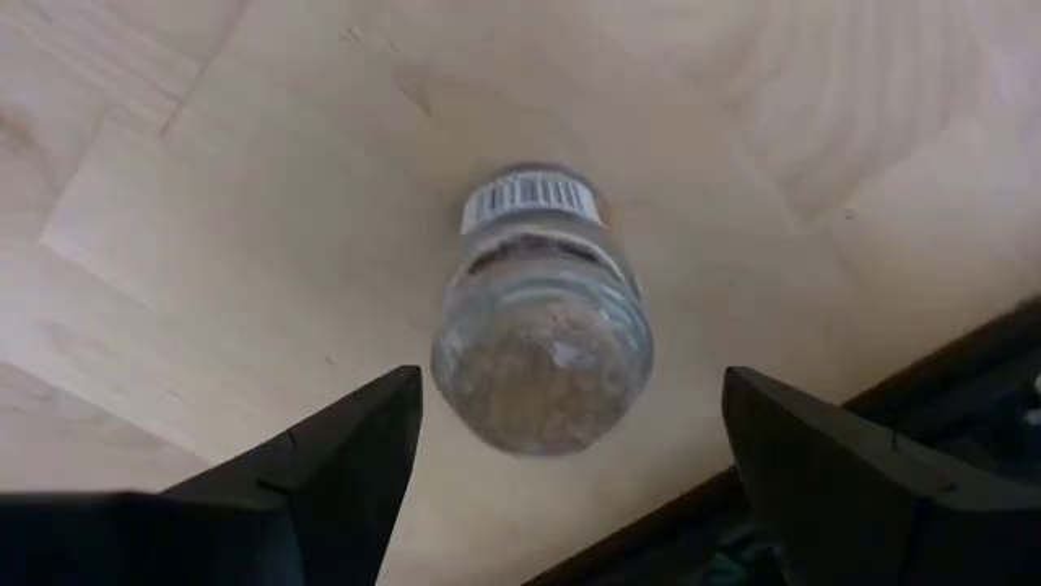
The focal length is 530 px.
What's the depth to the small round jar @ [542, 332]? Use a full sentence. The depth of the small round jar @ [542, 332] is 8.0 cm.
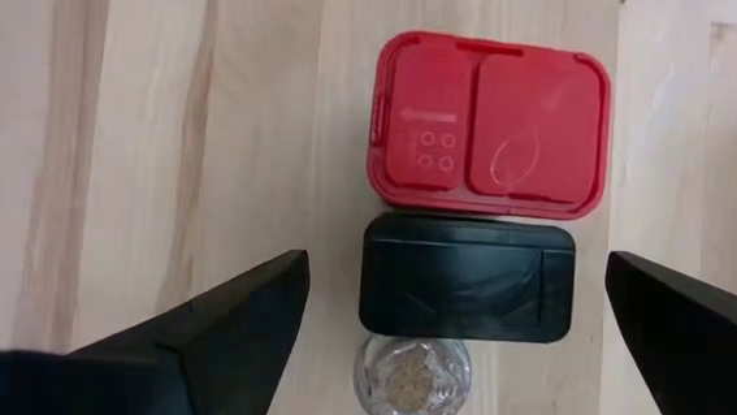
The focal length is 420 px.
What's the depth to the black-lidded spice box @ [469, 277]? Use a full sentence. The depth of the black-lidded spice box @ [469, 277] is 11.0 cm.
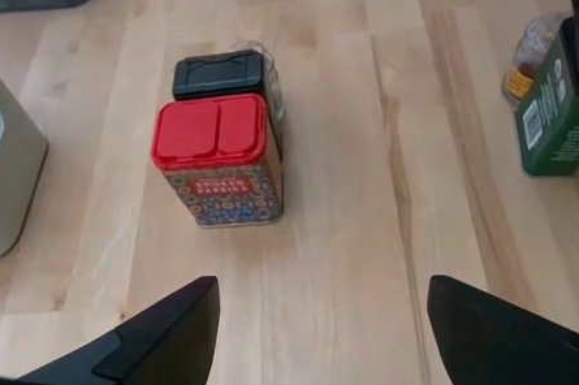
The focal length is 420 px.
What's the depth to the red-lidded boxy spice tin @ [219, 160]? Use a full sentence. The depth of the red-lidded boxy spice tin @ [219, 160] is 23.1 cm.
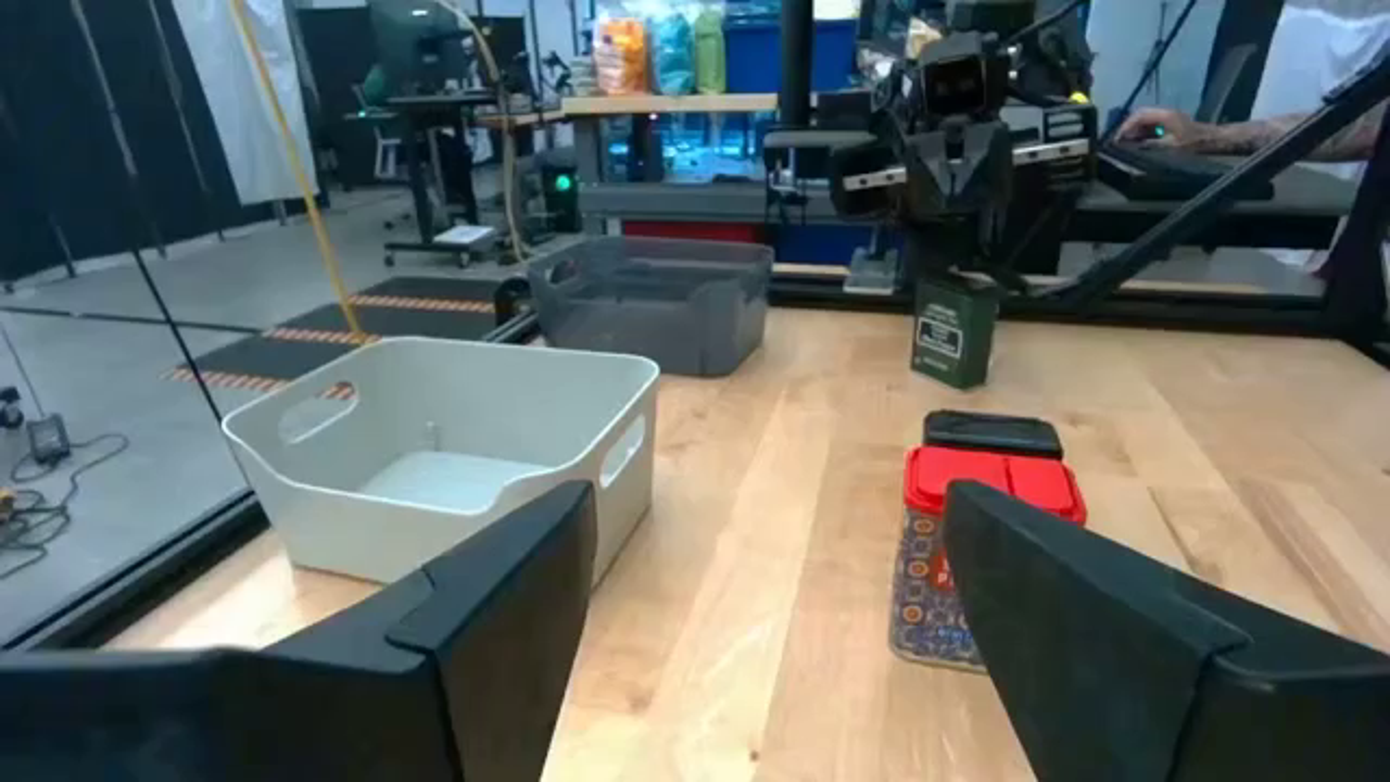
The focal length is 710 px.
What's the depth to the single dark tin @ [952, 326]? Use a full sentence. The depth of the single dark tin @ [952, 326] is 53.5 cm.
